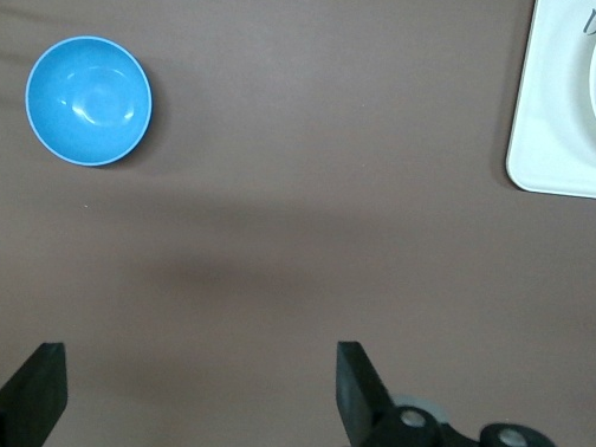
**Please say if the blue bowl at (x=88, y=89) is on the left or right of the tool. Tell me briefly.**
The lateral correction needed for the blue bowl at (x=88, y=89) is to the left.

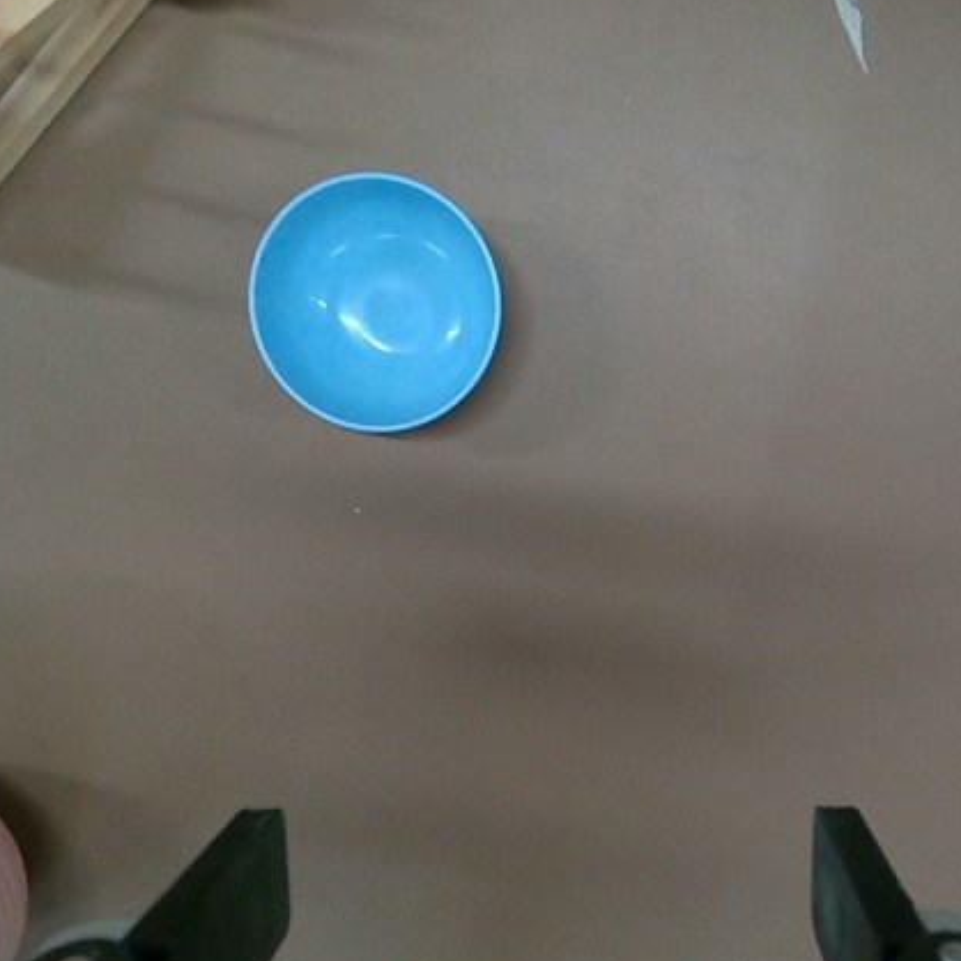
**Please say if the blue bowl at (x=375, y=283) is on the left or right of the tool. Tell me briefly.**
The lateral correction needed for the blue bowl at (x=375, y=283) is to the left.

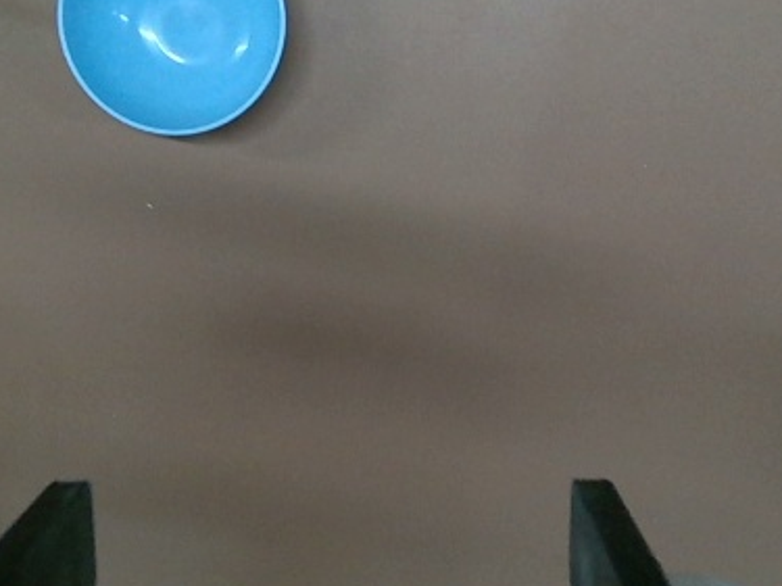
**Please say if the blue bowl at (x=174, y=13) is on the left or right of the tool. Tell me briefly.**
The lateral correction needed for the blue bowl at (x=174, y=13) is to the left.

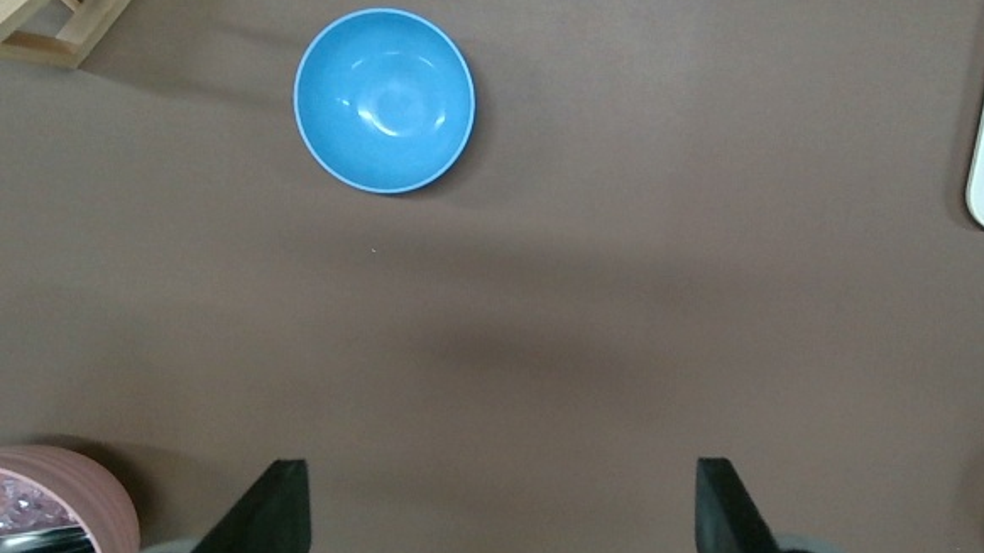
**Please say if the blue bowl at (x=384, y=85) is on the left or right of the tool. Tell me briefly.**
The lateral correction needed for the blue bowl at (x=384, y=85) is to the left.

